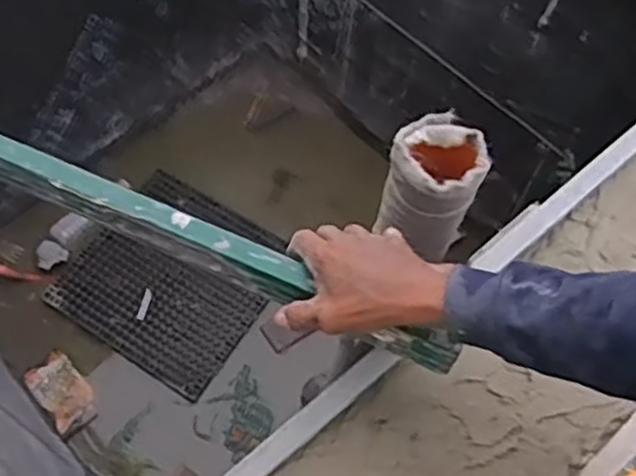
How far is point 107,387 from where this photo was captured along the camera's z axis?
179.9 cm

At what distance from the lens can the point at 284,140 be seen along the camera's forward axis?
2177 millimetres

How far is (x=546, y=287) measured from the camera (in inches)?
19.86

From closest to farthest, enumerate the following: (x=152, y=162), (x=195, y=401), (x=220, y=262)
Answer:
(x=220, y=262), (x=195, y=401), (x=152, y=162)

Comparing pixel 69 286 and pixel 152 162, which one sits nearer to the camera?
pixel 69 286

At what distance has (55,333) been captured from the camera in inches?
73.74

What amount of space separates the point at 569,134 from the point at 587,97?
11.1 cm

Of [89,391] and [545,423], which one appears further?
[89,391]

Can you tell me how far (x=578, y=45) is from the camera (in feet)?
4.56

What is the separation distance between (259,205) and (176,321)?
45.4 centimetres

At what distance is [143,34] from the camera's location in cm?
189.7

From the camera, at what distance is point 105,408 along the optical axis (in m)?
1.77

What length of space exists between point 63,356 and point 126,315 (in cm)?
18.5

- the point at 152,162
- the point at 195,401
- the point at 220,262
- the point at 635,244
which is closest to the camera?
the point at 220,262

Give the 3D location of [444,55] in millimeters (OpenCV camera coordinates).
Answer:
(288, -417, 1703)

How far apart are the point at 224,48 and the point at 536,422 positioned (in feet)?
5.58

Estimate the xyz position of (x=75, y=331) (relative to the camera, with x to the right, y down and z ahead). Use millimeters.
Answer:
(-629, 241, 1878)

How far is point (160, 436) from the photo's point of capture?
5.685 ft

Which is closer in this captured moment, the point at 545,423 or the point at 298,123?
the point at 545,423

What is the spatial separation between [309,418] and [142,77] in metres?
1.56

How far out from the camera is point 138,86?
79.04 inches

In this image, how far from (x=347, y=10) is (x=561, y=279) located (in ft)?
4.97

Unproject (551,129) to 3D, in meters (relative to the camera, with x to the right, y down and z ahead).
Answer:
(0.489, -0.228, 1.572)
